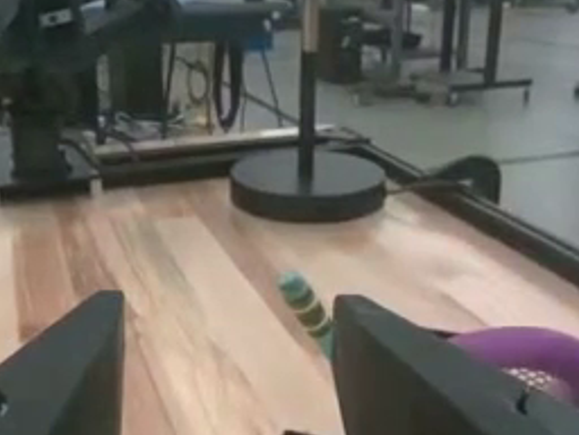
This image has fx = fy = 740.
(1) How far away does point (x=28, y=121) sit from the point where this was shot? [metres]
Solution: 0.717
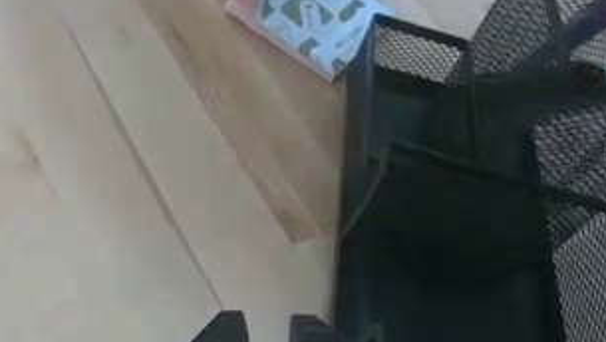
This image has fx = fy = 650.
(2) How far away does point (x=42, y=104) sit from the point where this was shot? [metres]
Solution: 0.293
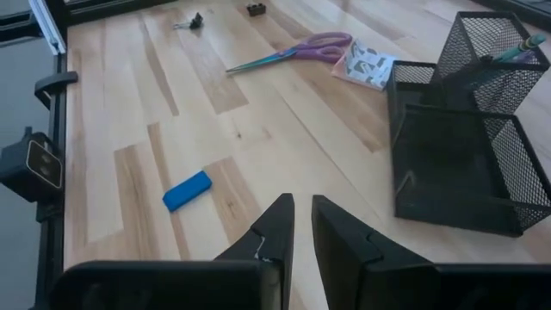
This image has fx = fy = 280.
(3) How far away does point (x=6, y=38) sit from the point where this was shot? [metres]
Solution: 0.531
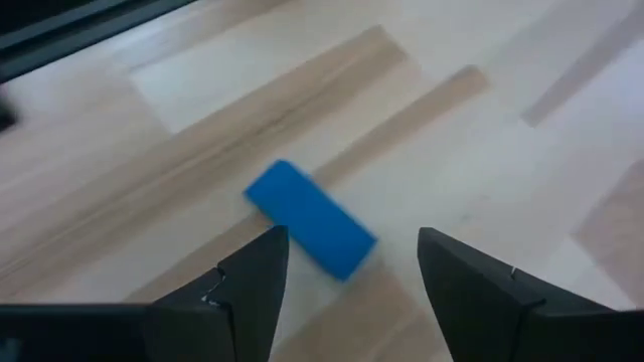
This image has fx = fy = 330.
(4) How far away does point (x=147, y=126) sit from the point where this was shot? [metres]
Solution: 0.128
